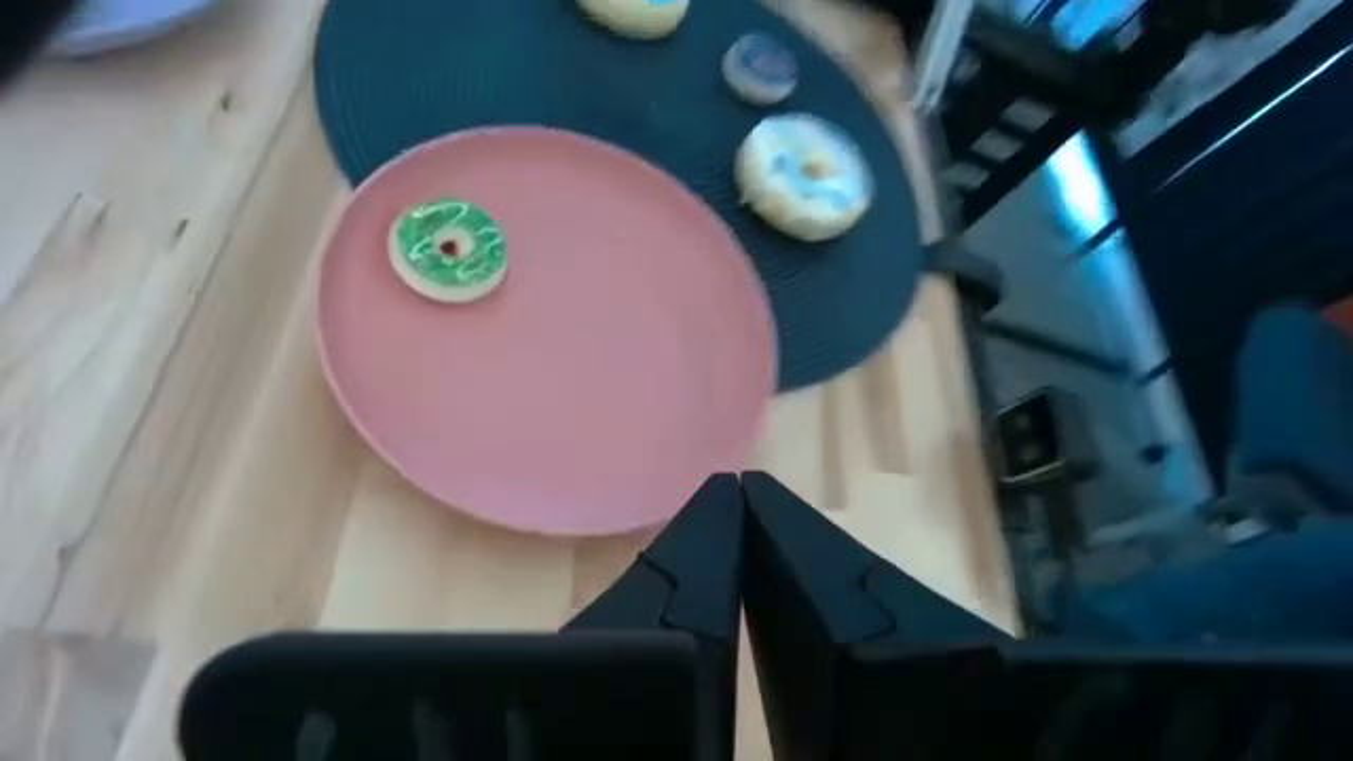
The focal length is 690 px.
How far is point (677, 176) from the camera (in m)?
0.407
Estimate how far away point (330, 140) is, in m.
0.327
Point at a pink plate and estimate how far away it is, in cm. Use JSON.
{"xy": [557, 400], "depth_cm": 30.0}
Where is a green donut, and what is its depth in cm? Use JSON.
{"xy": [449, 250], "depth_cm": 29.6}
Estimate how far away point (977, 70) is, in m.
0.649
